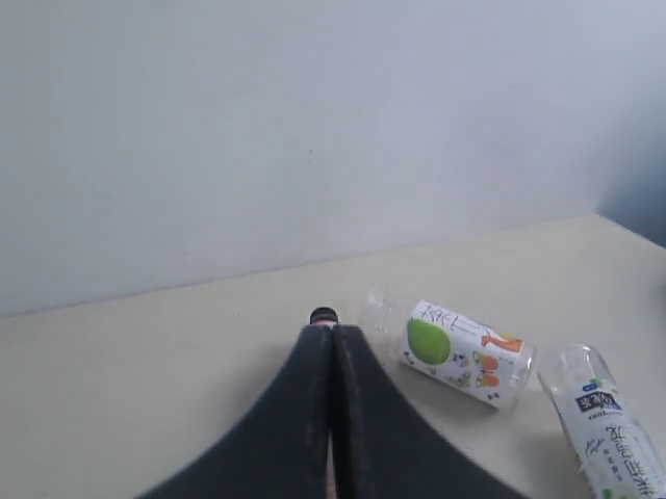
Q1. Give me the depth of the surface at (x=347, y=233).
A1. Maybe 28.1 inches.

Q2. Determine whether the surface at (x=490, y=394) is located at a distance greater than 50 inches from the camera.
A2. No.

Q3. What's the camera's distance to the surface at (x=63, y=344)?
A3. Roughly 20.4 inches from the viewpoint.

